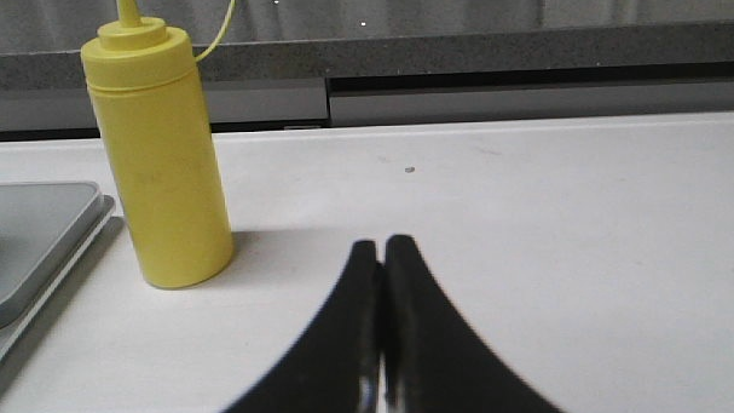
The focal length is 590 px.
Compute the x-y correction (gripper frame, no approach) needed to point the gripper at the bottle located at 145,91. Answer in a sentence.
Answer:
It's 13.8 centimeters to the left and 3.2 centimeters down in the gripper's frame.
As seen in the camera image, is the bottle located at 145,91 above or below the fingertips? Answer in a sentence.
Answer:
The bottle located at 145,91 appears above the fingertips in the camera image.
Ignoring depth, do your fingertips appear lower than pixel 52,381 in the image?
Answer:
No.
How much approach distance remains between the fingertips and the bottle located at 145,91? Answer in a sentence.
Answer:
It's 22.3 centimeters.
